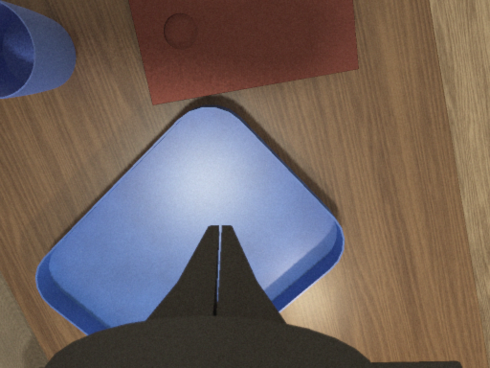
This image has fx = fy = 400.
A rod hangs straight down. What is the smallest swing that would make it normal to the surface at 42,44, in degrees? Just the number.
90

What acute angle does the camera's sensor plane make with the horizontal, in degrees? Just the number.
16

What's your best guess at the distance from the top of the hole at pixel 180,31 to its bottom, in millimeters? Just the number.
5

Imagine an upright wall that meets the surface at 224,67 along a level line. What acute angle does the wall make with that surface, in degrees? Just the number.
90

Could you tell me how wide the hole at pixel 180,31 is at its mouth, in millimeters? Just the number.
33

